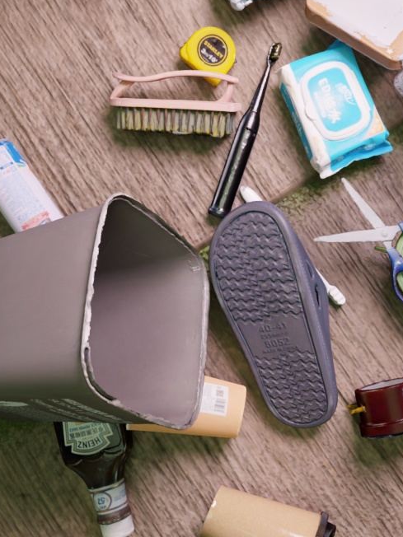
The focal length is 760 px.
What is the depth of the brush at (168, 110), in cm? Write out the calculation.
Opposite edges: (110, 95), (241, 106)
True size across the view ≈ 14.7 cm
Size in pixels = √((241 − 110)² + (106 − 95)²) = 131 px
Distance = focal length × true size / size in pixels = 760 × 14.7 / 131 = 85.3 cm
